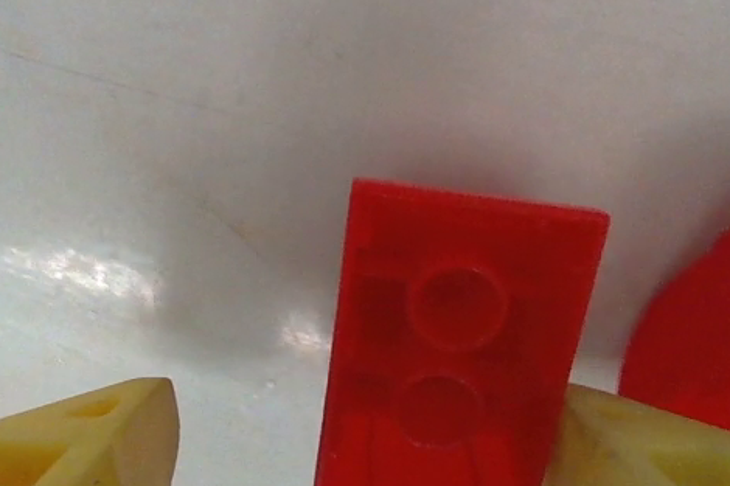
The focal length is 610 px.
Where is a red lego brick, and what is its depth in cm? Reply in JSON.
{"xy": [465, 292], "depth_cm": 7.9}
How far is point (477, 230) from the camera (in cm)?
7.6
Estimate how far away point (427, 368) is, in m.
0.08
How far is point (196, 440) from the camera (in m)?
0.11
